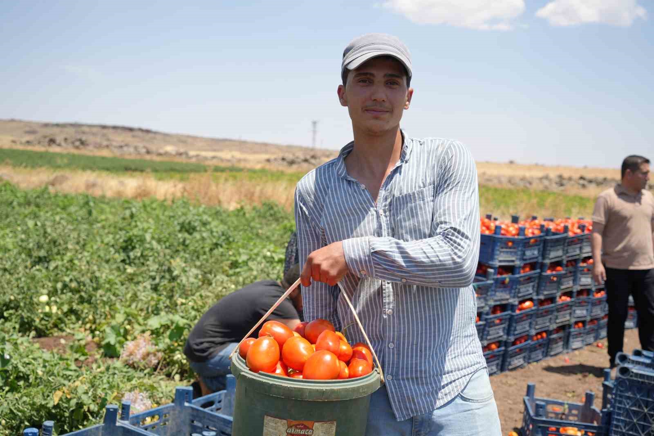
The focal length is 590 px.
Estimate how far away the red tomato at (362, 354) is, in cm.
183.8
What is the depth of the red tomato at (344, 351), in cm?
180.5
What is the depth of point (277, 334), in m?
1.88
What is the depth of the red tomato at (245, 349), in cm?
184.5
